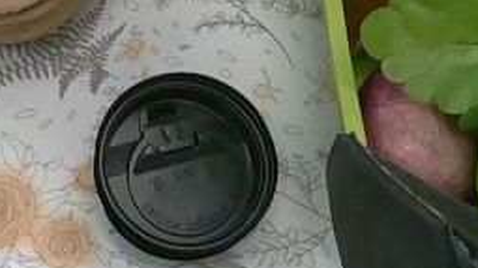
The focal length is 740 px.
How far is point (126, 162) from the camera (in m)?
0.377
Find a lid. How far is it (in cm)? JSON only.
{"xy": [186, 154], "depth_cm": 38.0}
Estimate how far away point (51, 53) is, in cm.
43.9
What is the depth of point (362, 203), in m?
0.130
